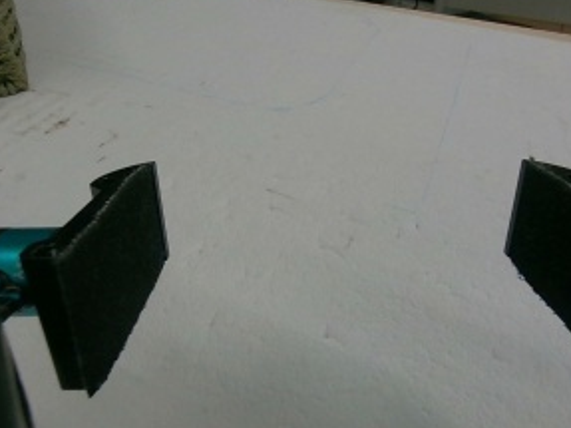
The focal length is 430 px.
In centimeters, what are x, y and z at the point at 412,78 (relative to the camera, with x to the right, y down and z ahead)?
(8.3, -8.8, 27.6)

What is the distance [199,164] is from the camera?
0.21 meters

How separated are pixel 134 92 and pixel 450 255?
0.20 m

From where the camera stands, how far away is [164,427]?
0.12m

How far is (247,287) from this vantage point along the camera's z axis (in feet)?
0.51

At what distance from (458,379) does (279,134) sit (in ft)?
0.48

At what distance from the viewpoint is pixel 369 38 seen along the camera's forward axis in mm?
325

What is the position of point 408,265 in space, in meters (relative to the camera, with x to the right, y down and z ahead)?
(0.047, 0.020, 0.162)

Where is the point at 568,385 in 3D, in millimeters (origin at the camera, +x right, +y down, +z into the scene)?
(86, 52, 127)

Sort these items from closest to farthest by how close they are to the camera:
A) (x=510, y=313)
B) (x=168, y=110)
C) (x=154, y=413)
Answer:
(x=154, y=413)
(x=510, y=313)
(x=168, y=110)

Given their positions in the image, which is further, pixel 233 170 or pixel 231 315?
pixel 233 170

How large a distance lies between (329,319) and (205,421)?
0.05m

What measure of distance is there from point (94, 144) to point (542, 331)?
0.21 meters

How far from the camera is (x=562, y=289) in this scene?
3.34 inches

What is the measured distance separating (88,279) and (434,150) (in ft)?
0.61

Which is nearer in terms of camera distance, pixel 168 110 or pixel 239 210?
pixel 239 210

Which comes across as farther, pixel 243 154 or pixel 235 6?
pixel 235 6

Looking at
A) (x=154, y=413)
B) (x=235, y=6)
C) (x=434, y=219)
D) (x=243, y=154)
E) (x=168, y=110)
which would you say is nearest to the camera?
(x=154, y=413)

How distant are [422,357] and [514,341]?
0.03 metres

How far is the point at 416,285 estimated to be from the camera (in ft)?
0.51

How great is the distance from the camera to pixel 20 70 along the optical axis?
0.25 meters

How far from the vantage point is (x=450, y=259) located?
0.16 metres

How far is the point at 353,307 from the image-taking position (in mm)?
148
